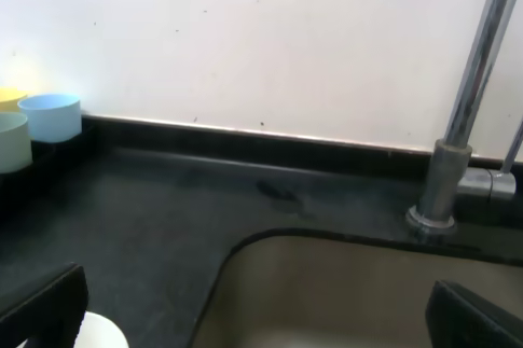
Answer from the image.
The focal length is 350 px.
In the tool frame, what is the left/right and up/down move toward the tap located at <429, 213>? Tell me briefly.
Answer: You'd move 7.4 inches right and 6.3 inches down.
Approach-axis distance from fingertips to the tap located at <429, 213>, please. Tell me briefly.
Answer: 10.0 inches along the approach axis.
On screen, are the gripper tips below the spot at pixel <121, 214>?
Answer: Yes.
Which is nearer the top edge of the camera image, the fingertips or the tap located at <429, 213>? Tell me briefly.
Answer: The tap located at <429, 213> is closer to the top edge than the fingertips.
